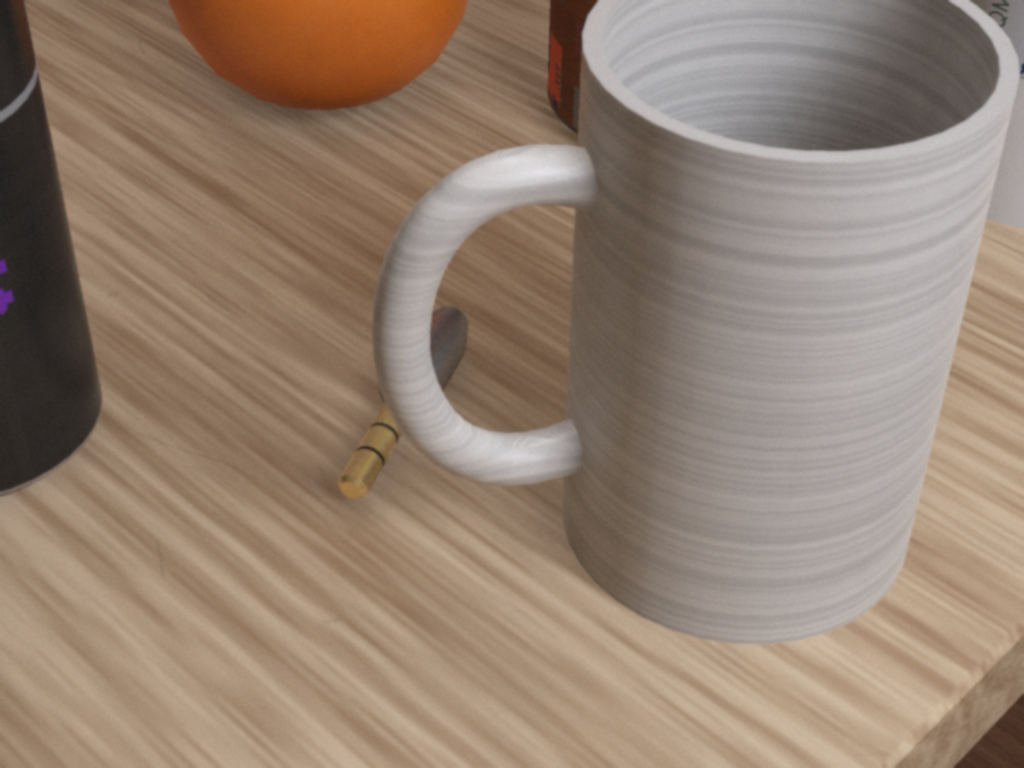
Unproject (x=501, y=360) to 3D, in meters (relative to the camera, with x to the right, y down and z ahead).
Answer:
(-0.002, -0.005, 0.367)

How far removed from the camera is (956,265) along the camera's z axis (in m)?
0.263

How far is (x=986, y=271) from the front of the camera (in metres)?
0.395

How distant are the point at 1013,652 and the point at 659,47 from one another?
5.16 inches

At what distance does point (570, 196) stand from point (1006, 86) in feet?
0.228

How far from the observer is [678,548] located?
0.963ft

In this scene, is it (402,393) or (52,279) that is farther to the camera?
(52,279)

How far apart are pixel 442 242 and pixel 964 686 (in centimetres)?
12.6

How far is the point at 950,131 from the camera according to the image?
24.4 cm

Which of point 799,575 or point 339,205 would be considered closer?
point 799,575

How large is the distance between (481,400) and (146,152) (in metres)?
0.132

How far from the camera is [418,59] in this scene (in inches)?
16.69

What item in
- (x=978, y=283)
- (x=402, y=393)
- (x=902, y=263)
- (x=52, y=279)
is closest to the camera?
(x=902, y=263)

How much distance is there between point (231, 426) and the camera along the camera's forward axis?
13.76 inches

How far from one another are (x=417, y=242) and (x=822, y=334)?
0.066 meters

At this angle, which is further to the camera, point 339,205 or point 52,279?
point 339,205

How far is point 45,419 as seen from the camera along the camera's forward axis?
324mm

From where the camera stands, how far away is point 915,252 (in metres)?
0.252

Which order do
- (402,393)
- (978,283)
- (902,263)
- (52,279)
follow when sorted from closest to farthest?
(902,263), (402,393), (52,279), (978,283)

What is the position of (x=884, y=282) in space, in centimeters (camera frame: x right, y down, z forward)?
(5.7, -1.6, 25.4)

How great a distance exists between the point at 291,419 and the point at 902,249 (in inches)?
5.87

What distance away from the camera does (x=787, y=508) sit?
11.11 inches

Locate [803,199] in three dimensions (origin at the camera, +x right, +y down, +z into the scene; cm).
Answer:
(4.3, -2.7, 24.1)
